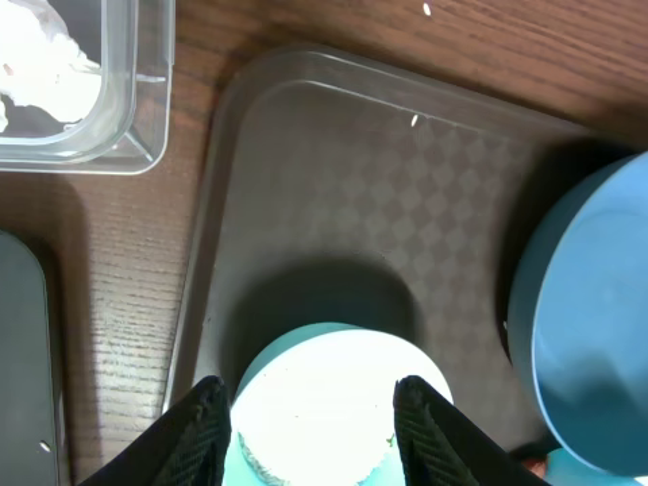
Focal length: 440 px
(1) Find the distance between the surface at 385,247 and the surface at 558,77.
Solution: 151 millimeters
(2) What depth does the camera see the surface at 558,77 at?
Solution: 271 millimeters
(3) Quick one: depth of the surface at 494,201?
Solution: 268 millimeters
(4) what's the gap in depth from the surface at 462,107 to the surface at 579,326
Solution: 48 millimeters
(5) Between the surface at 598,417 and the surface at 385,247, which is at greater depth?
Solution: the surface at 598,417
(6) So how far away from us is the surface at 439,238 in this picture?
Solution: 261 millimeters
